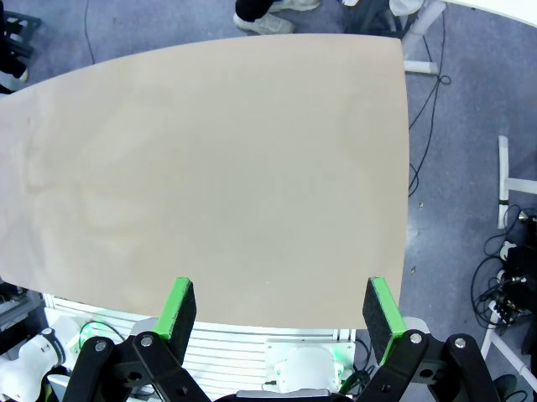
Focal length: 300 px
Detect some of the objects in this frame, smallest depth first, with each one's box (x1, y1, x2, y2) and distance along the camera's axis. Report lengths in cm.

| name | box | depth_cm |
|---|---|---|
| white metal table leg | [402, 0, 446, 75] | 71.1 |
| white metal table leg | [504, 178, 537, 194] | 106.6 |
| white metal table leg | [498, 136, 508, 229] | 126.2 |
| black cable | [409, 13, 451, 198] | 128.9 |
| white sneaker | [233, 13, 295, 35] | 129.2 |
| black cable | [478, 278, 524, 302] | 136.4 |
| black cable | [470, 255, 503, 328] | 141.1 |

